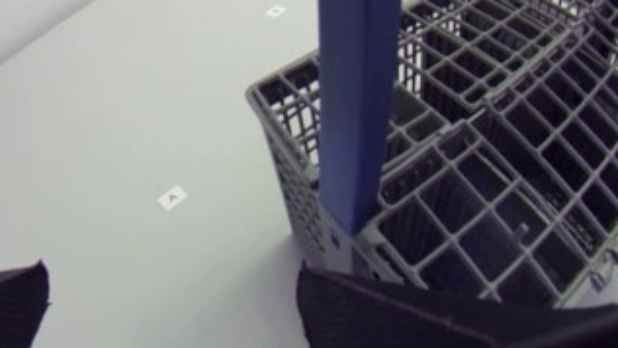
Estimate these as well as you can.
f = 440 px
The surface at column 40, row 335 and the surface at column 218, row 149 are 7.4 in apart.
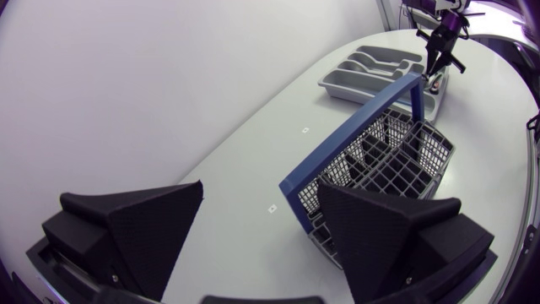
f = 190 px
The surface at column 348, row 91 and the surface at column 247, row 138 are 13.6 in apart.
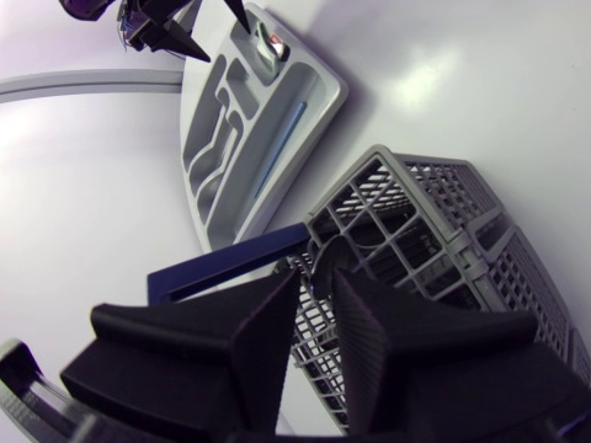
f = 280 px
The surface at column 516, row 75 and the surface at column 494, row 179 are 3.2 in apart.
